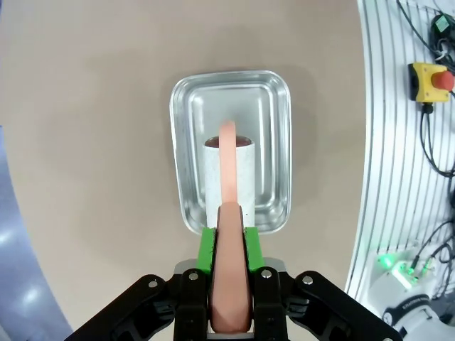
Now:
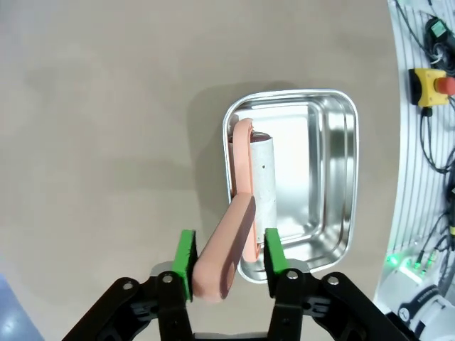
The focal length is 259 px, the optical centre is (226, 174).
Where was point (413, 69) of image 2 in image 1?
[412, 64]
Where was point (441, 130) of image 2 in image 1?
[447, 131]
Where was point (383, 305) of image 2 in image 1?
[371, 306]
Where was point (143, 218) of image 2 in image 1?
[124, 173]
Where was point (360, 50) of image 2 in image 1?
[320, 38]
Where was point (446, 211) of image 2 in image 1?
[450, 219]
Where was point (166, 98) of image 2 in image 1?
[145, 81]
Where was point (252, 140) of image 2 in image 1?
moved
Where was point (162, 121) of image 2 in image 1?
[141, 98]
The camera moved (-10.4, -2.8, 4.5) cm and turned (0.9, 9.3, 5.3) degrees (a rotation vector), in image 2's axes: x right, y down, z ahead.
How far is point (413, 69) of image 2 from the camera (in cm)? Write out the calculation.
In image 1: (412, 64)
Lens distortion: too large to triangulate
Estimated depth ≈ 40.6 cm
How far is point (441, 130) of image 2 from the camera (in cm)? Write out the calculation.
In image 1: (447, 131)
Lens distortion: too large to triangulate
Estimated depth ≈ 47.2 cm
